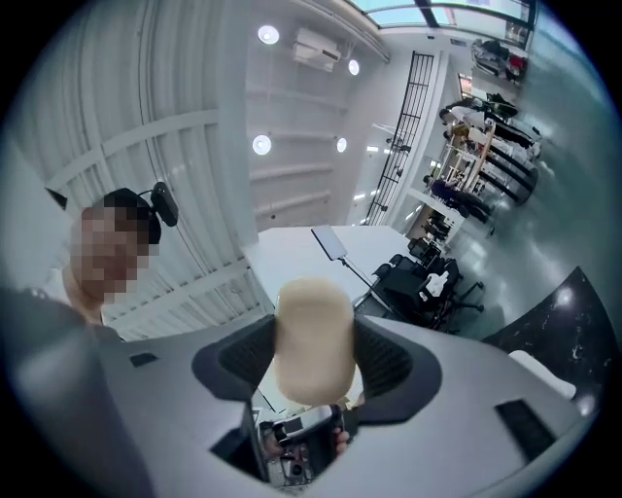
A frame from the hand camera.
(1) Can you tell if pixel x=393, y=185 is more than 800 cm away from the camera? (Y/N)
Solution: N
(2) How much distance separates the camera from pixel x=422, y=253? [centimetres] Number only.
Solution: 337.0
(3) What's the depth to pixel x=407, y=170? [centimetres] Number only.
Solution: 468.9
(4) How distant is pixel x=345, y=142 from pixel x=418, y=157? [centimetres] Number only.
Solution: 283.0
